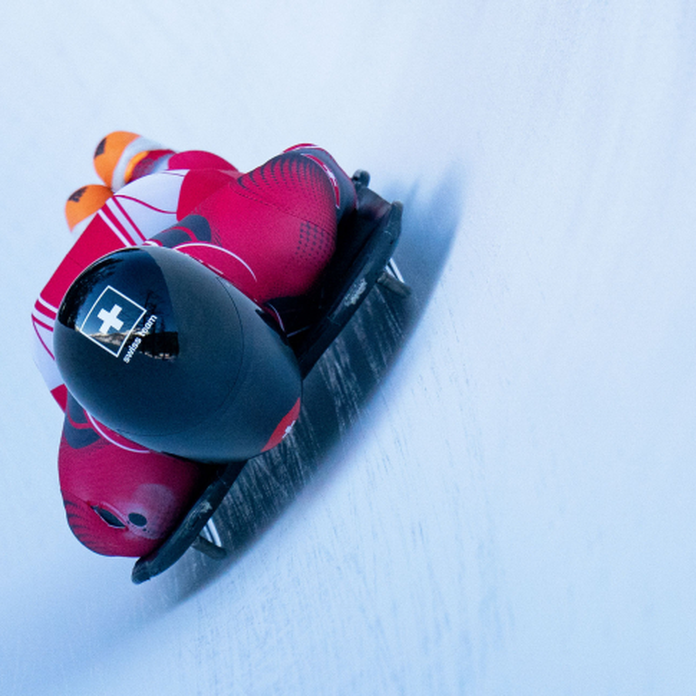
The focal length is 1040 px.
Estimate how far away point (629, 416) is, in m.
0.99
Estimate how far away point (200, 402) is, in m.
1.03
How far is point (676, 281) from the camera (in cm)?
102.0
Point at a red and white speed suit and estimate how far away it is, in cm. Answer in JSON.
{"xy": [221, 237], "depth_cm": 125.4}
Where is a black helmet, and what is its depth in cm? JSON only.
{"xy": [174, 356], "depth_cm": 99.3}
